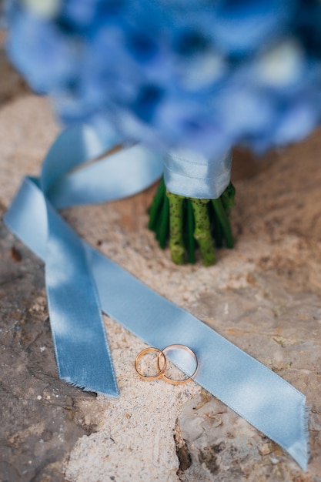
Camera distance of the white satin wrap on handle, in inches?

17.5

